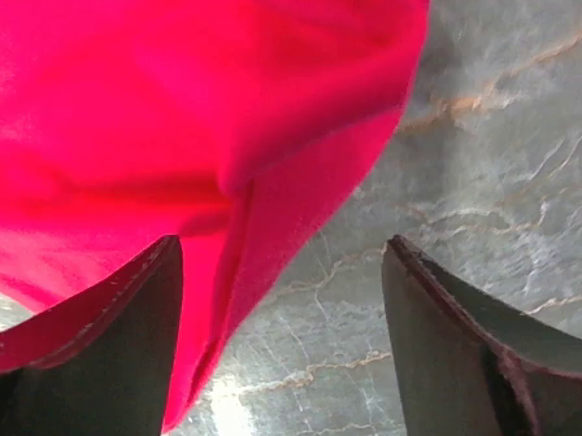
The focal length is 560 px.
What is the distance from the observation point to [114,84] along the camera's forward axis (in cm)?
15.7

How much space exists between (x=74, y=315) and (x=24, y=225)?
0.317 ft

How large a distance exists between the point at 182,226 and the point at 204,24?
60mm

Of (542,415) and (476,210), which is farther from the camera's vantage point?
(476,210)

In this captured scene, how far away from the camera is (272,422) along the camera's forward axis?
20.7 cm

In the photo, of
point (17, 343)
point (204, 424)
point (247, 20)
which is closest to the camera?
point (17, 343)

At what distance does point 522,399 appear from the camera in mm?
62

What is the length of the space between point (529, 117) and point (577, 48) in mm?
22

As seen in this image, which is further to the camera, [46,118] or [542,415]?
[46,118]

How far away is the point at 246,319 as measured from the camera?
0.627 feet

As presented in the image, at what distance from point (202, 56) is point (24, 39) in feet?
0.17

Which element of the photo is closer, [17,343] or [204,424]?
[17,343]

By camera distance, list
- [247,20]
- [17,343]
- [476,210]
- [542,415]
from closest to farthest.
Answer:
[542,415]
[17,343]
[247,20]
[476,210]

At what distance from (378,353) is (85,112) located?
12.1 centimetres

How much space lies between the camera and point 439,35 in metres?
0.15

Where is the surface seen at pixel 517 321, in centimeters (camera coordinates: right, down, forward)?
(3.6, 1.6, 9.0)

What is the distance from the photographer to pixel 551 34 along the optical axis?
0.485ft

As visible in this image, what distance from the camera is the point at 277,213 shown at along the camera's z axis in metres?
0.16

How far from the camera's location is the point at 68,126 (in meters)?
0.16

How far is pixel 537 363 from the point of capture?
0.07 meters

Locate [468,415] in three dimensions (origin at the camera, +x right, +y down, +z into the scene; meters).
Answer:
(0.025, 0.028, 0.081)

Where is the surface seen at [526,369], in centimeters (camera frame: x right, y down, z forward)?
(2.6, 1.7, 6.4)
